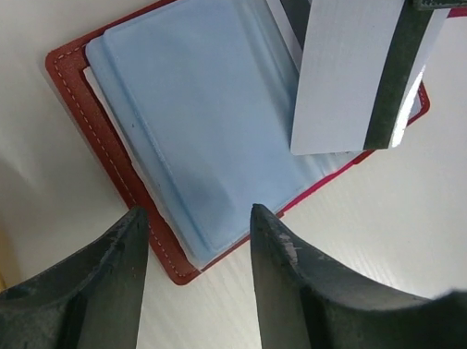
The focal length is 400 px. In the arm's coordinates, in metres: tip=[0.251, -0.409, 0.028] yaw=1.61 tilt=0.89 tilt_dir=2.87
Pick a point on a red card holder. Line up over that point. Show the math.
Red card holder: pixel (65, 62)
Going straight down, the gripper lands at: (190, 211)
Offset right in the image ~ -0.046 m
Offset up in the image ~ 0.056 m
Image right, in the arm's axes = (cos(yaw), sin(yaw)) = (cos(1.61), sin(1.61)) = (-0.039, 0.999)
Image up, in the arm's axes = (-sin(yaw), cos(yaw)) = (-0.999, -0.039)
Move = offset right * image right + offset up * image up = -0.046 * (-0.039, 0.999) + 0.056 * (-0.999, -0.039) = (-0.054, -0.048) m
New position = tip + move = (0.251, -0.409) + (-0.054, -0.048) = (0.197, -0.457) m
Distance to move = sqrt((-0.054)**2 + (-0.048)**2) = 0.072 m
Lined up to begin with (within 0.02 m)? 0.072 >= 0.02, so no
